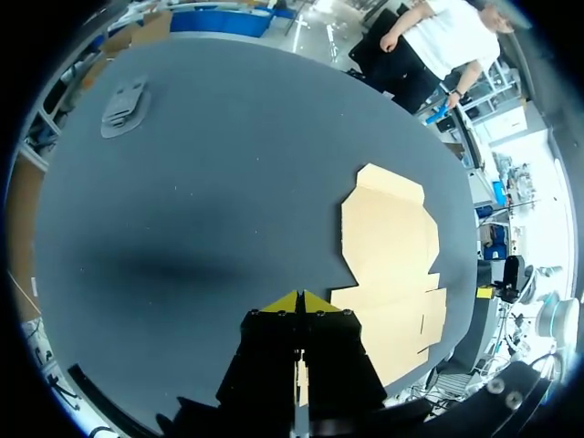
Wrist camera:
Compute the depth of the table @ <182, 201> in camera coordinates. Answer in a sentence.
The camera sees the table @ <182, 201> at a depth of 7.0 inches.
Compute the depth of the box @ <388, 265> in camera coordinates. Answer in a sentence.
The camera sees the box @ <388, 265> at a depth of 10.9 inches.
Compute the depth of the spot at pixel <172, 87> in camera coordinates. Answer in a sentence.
The camera sees the spot at pixel <172, 87> at a depth of 7.1 inches.
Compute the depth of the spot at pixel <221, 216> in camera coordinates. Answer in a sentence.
The camera sees the spot at pixel <221, 216> at a depth of 7.6 inches.
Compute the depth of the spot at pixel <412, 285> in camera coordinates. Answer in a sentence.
The camera sees the spot at pixel <412, 285> at a depth of 11.8 inches.
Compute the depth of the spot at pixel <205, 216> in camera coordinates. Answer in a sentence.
The camera sees the spot at pixel <205, 216> at a depth of 7.3 inches.
